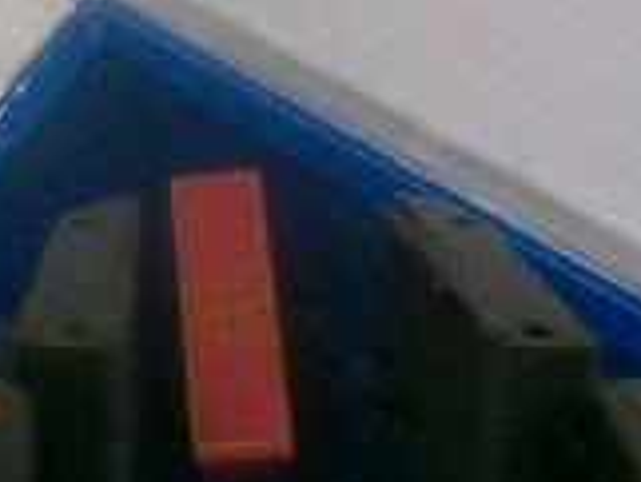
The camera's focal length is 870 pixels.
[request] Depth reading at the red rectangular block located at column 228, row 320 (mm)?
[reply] 97
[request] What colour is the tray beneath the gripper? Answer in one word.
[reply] Blue
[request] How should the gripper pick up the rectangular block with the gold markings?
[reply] Centre the two jaws on either side of its long edges, then close them gently.
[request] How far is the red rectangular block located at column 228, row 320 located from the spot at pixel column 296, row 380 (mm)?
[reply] 40
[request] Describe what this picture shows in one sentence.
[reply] A red rectangular block with a gold border and symbol lies in a blue tray between two dark gripper jaws.
